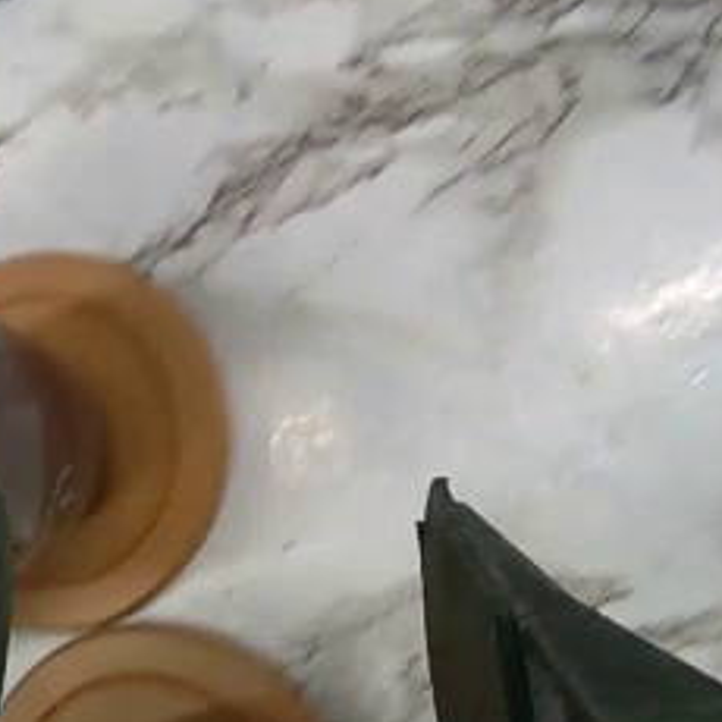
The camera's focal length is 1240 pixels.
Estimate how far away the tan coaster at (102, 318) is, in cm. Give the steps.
Actual size: about 8.3 cm
Edge pixels: (76, 256), (137, 606)
Size in pixels = sqrt((137 - 76)^2 + (606 - 256)^2) = 355 px
Depth = focal length * actual size / size in pixels = 1240 * 8.3 / 355 = 29.0 cm
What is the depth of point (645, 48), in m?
0.269
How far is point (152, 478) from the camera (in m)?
0.285
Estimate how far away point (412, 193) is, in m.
0.281
